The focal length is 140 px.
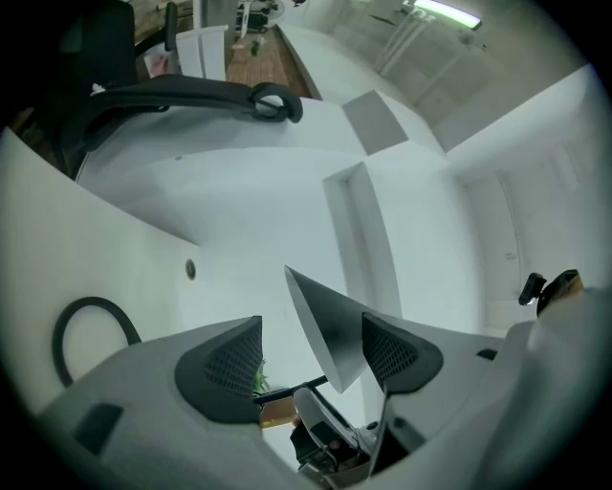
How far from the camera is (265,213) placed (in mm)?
561

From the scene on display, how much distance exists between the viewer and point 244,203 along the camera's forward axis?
53.8 centimetres

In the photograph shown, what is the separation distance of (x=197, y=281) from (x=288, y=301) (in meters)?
0.348

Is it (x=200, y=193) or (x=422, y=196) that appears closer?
(x=200, y=193)

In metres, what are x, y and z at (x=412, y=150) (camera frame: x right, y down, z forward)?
(0.487, -0.437, 0.524)

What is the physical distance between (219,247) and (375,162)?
29.70 inches

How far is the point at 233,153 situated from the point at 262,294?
50.1 cm

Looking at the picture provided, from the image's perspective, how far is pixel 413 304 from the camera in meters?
0.520

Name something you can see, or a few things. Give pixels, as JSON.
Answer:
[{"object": "black shade", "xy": [325, 322]}]

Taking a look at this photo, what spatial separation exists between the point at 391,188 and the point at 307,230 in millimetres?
439

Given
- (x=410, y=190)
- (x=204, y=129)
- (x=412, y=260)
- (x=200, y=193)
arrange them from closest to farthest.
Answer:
(x=204, y=129)
(x=200, y=193)
(x=412, y=260)
(x=410, y=190)

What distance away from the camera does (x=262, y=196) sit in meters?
0.566

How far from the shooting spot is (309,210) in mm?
624

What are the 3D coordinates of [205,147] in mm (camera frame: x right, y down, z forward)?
(-326, -302, 348)

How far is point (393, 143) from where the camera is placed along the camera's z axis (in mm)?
494

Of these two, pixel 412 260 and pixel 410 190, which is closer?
pixel 412 260

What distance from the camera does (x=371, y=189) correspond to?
56.4 cm

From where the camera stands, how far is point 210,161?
0.392 metres
